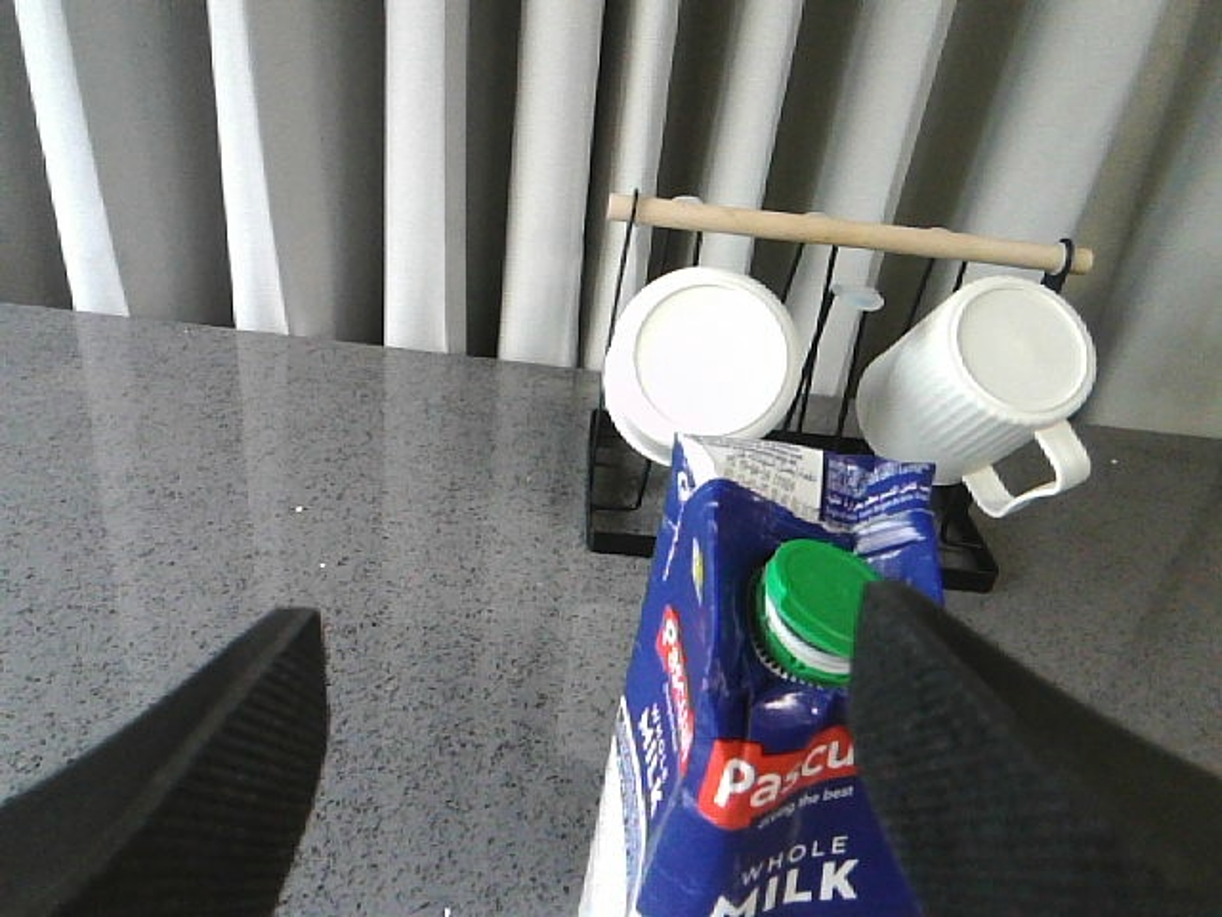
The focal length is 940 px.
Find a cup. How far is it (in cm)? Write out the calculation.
Location: (986, 377)
Edges: (922, 319), (1066, 490)
Span in pixels = sqrt((1066 - 922)^2 + (490 - 319)^2) = 224 px
Real span ≈ 10.0 cm
Depth = focal length * real span / span in pixels = 940 * 10.0 / 224 = 42.0 cm
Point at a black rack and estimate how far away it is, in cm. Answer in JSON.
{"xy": [617, 472], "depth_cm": 56.1}
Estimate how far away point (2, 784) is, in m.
0.35
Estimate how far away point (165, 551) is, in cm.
46.9
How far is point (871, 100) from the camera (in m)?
0.57
